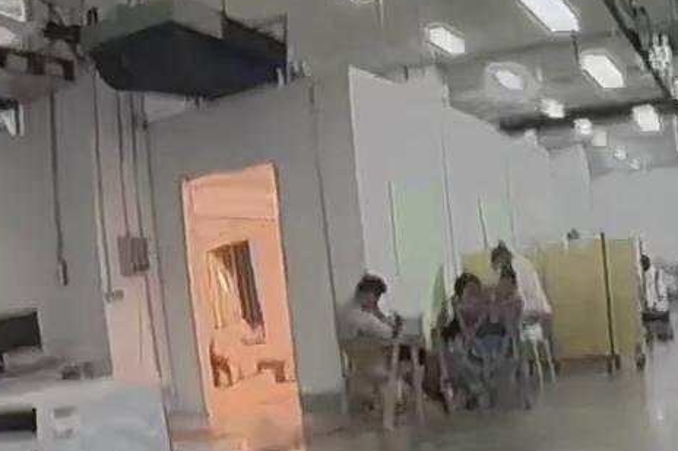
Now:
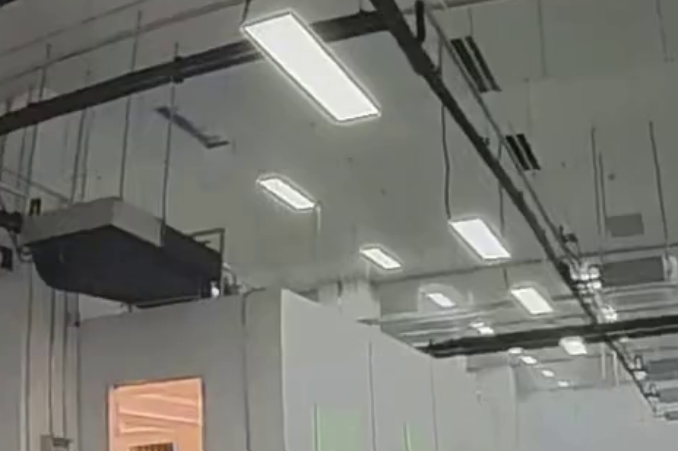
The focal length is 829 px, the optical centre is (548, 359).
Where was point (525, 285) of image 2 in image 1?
[596, 56]
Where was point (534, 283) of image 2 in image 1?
[605, 54]
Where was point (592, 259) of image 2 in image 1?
[663, 31]
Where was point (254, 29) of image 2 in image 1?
out of view
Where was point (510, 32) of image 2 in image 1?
out of view
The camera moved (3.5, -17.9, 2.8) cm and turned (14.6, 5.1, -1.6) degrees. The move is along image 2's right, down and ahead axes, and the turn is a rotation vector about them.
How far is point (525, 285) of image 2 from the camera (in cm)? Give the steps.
Same point in image 1: (596, 56)
Lens distortion: too large to triangulate
Depth: about 825.2 cm
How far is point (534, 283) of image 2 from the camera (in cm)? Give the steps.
Same point in image 1: (605, 54)
Lens distortion: too large to triangulate
Depth: about 830.8 cm
